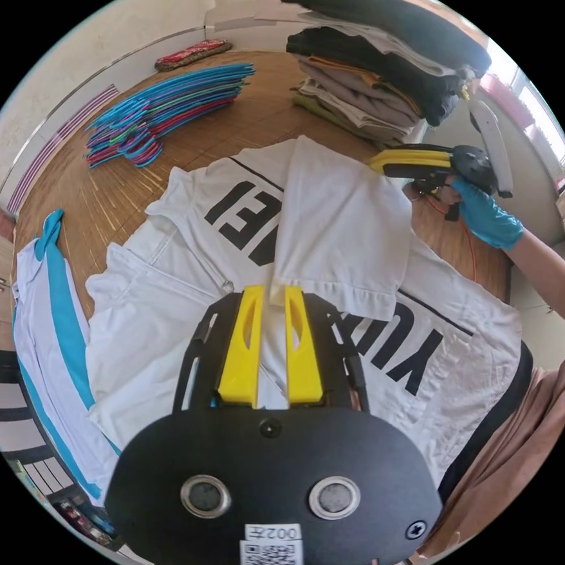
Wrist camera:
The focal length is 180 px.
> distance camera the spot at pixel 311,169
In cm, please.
23.1 centimetres
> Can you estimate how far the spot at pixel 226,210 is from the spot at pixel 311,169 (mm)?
136 millimetres
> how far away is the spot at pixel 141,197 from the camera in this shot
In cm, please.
23.2 centimetres
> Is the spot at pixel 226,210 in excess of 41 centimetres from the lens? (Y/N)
N
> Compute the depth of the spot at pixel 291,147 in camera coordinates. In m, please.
0.253 metres
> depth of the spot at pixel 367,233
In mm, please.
211 millimetres
